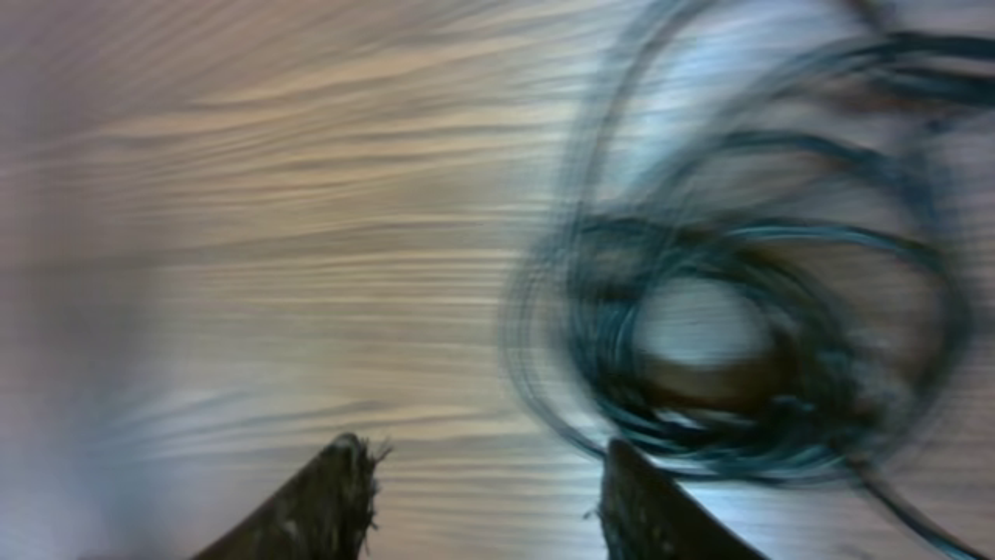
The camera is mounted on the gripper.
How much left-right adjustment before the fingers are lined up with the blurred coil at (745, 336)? right: 93 mm
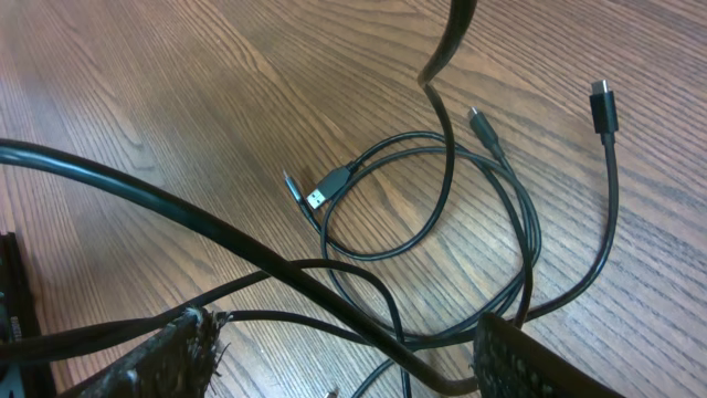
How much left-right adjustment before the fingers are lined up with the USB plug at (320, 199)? left: 25 mm
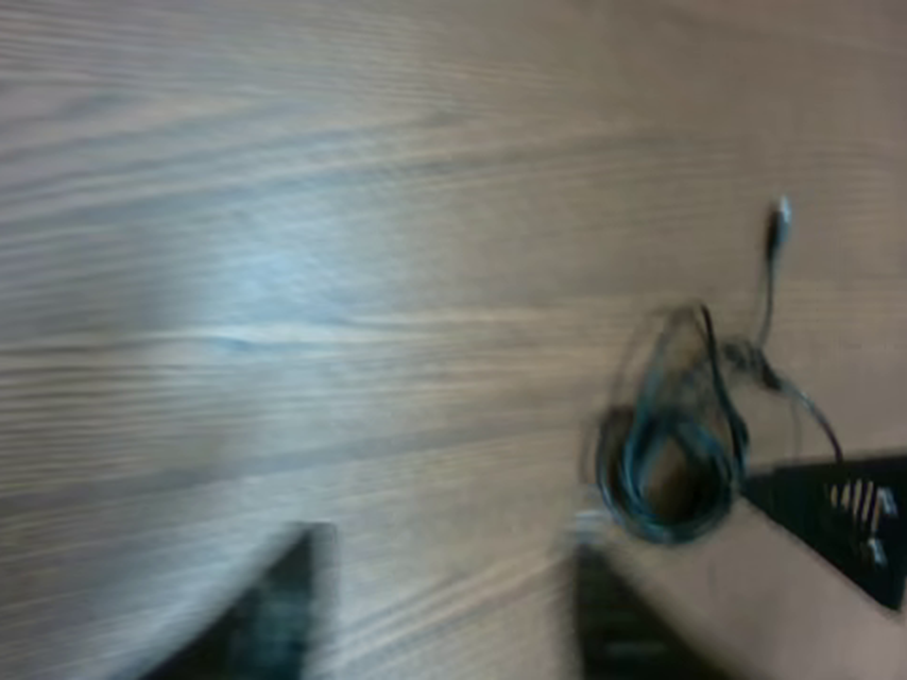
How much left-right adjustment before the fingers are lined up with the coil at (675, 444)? right: 165 mm
